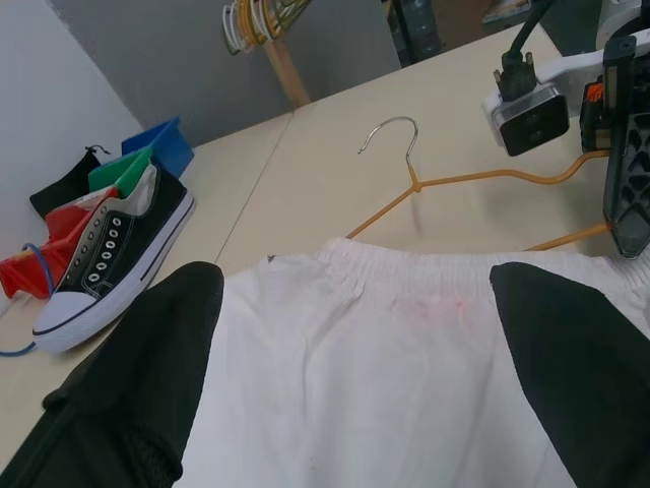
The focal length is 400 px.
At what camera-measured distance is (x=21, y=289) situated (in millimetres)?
556

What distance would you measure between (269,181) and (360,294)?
12.07 inches

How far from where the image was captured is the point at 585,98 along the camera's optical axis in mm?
216

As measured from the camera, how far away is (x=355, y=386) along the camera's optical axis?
219 mm

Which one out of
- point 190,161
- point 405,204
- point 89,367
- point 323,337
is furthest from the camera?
point 190,161

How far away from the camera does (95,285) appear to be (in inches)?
17.02

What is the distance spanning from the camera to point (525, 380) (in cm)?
8.7

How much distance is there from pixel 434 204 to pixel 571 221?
10.8 centimetres

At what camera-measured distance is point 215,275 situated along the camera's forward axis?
0.324 ft

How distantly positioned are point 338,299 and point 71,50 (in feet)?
2.769

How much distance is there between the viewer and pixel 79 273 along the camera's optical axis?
44.8 centimetres

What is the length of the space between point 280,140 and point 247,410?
18.80 inches

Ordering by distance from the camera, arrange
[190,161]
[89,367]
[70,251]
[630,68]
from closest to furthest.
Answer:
[89,367] → [630,68] → [70,251] → [190,161]

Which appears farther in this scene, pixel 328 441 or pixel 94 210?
pixel 94 210

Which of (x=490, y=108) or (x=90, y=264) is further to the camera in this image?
(x=90, y=264)

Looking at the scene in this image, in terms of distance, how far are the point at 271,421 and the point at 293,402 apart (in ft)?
0.052

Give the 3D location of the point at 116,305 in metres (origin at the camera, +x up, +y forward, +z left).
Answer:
(-0.063, 0.429, 0.222)

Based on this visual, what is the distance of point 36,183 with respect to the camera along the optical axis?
2.232ft

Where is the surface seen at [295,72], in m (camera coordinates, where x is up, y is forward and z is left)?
(0.315, 0.726, 0.052)

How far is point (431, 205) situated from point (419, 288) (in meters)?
0.107

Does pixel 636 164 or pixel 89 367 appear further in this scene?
pixel 636 164

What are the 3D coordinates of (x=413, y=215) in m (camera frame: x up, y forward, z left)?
(0.027, 0.345, -0.077)

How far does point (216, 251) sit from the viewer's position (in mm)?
459
